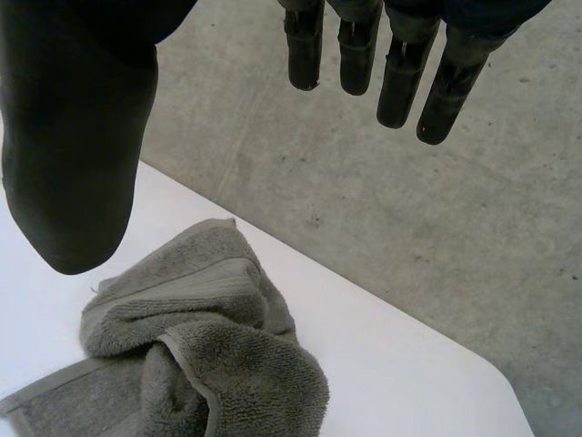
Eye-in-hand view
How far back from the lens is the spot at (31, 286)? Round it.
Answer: 0.35 metres
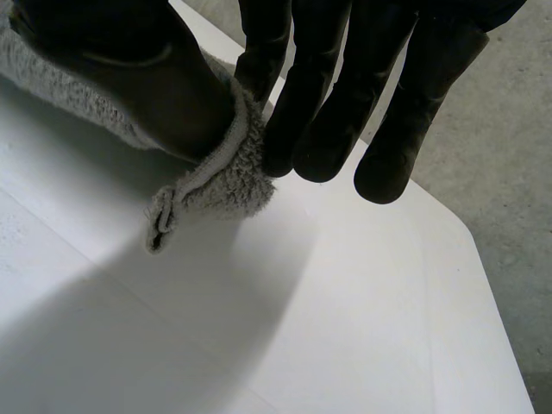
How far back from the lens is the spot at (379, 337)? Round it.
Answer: 0.26 metres
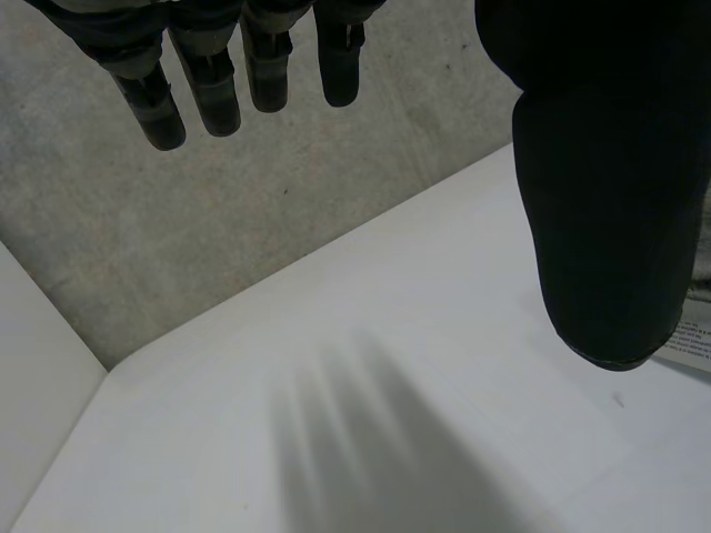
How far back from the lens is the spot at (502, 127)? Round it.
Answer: 0.71 metres
